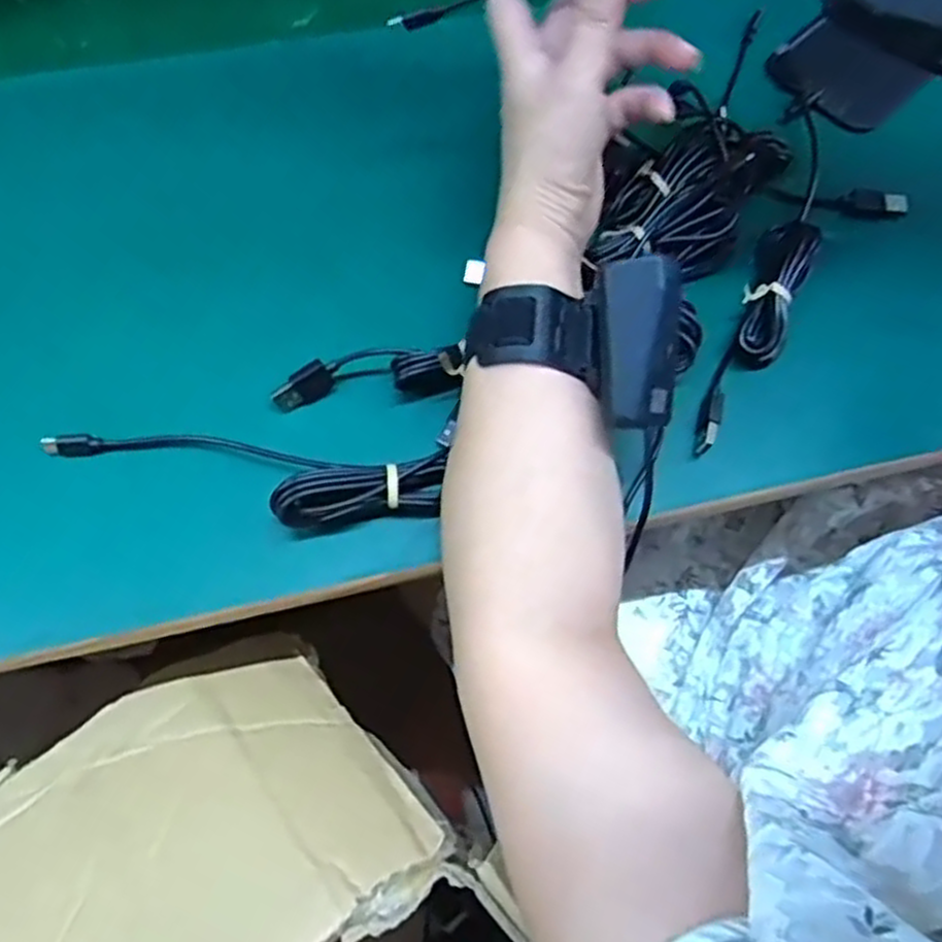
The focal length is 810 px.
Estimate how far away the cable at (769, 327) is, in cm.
43.2
